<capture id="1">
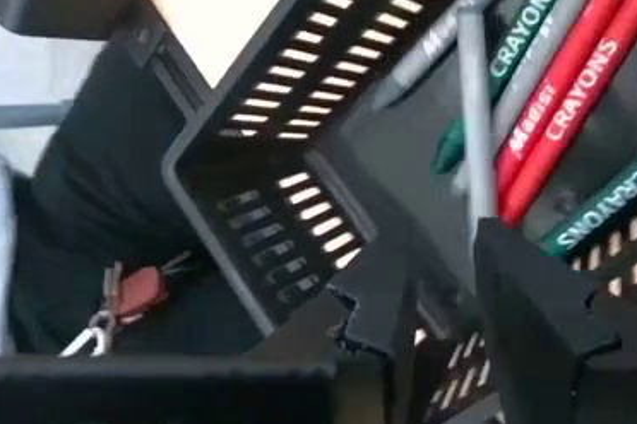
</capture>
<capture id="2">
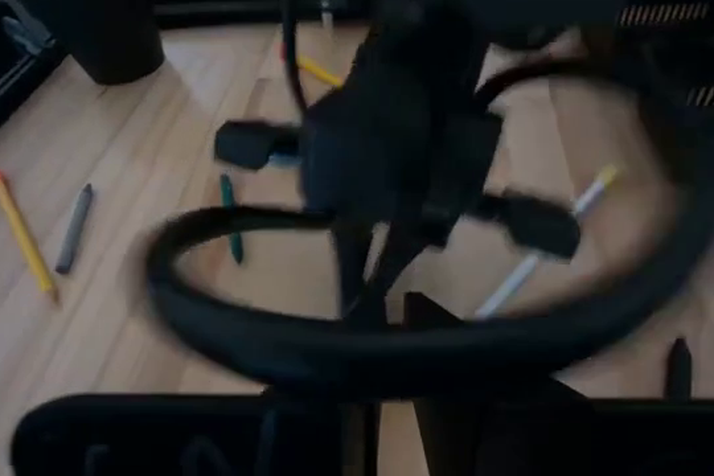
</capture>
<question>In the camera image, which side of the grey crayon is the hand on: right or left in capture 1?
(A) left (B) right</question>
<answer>A</answer>
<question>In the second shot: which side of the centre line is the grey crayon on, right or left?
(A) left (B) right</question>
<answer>A</answer>
